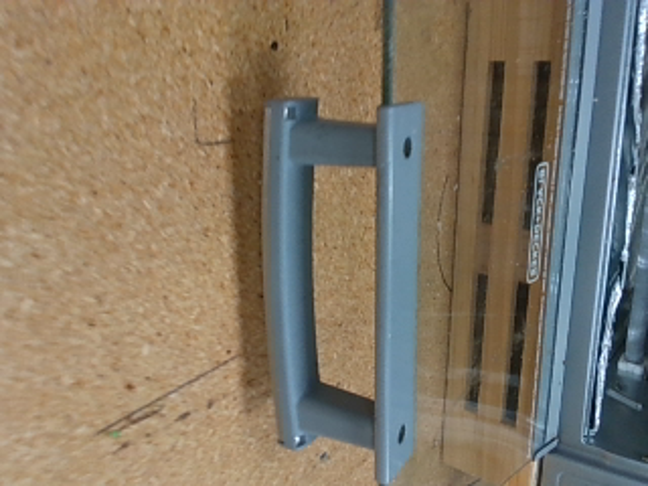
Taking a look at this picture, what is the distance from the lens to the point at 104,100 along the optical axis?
179mm

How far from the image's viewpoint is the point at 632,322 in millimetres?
443

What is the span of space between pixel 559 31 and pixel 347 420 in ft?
0.712

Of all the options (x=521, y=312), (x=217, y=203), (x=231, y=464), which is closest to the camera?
(x=217, y=203)

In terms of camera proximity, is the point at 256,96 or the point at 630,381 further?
the point at 630,381

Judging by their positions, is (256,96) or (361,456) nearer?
(256,96)

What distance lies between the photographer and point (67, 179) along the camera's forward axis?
0.174m

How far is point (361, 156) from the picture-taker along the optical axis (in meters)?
0.194

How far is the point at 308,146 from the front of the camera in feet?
0.660

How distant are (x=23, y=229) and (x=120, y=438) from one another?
7.8 centimetres

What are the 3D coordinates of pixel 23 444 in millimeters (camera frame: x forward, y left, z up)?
(177, 88, -58)

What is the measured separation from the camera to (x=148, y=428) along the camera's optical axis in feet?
0.697

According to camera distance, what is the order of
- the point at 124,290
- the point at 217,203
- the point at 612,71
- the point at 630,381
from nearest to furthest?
the point at 124,290 → the point at 217,203 → the point at 612,71 → the point at 630,381

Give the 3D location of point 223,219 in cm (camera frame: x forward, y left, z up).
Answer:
(22.3, 4.0, 0.7)

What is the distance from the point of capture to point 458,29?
1.098ft

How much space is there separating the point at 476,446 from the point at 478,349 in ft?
0.216

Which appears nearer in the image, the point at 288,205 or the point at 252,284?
the point at 288,205

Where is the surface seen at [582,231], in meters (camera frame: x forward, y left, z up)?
(0.331, -0.132, 0.005)

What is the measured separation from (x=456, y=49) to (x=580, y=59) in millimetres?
66

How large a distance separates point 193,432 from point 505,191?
212mm

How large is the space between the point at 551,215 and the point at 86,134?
0.771 ft

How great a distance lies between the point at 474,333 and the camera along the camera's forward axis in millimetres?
376

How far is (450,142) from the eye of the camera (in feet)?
1.158
